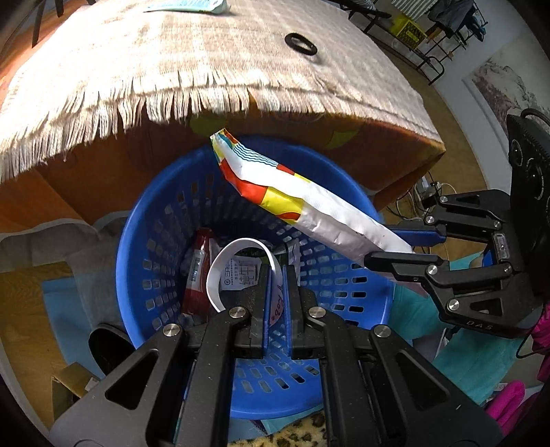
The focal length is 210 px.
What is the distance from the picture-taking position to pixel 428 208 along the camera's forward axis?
2.127ft

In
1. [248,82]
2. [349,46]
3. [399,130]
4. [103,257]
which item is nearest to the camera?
[248,82]

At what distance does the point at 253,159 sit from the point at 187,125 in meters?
0.051

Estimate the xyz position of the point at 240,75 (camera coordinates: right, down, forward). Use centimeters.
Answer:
(-2.6, -10.5, 12.9)

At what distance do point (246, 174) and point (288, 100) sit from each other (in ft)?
0.243

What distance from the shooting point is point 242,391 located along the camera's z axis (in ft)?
0.456

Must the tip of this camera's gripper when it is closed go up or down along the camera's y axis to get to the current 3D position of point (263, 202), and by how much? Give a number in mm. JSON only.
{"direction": "up", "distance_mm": 43}

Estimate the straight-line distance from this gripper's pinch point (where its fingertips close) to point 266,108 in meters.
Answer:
0.110

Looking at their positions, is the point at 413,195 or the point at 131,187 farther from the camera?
the point at 413,195

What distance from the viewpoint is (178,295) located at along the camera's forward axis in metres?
0.261

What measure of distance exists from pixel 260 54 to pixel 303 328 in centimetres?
20.3

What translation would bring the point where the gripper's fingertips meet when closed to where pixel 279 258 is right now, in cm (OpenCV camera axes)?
(0.6, 2.6, 18.6)

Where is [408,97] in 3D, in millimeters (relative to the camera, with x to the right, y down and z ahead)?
(238, -216, 279)

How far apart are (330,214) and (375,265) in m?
0.053

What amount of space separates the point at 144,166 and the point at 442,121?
223.2 centimetres

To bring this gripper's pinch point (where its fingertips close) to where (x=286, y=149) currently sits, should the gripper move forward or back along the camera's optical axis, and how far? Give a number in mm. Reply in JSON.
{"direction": "forward", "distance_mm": 57}

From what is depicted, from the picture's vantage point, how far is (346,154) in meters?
0.245

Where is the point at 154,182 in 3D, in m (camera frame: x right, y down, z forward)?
(-0.088, -0.026, 0.135)

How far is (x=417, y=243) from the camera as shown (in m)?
0.131

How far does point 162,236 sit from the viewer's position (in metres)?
0.185

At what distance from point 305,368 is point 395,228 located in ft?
0.553

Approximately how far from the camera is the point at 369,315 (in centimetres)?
19.2

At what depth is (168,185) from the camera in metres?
0.144

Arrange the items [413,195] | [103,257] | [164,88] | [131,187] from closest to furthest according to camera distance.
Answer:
1. [164,88]
2. [131,187]
3. [103,257]
4. [413,195]

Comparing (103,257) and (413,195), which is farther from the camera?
(413,195)

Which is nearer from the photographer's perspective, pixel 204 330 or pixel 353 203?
pixel 204 330

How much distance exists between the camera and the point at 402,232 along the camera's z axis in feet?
0.427
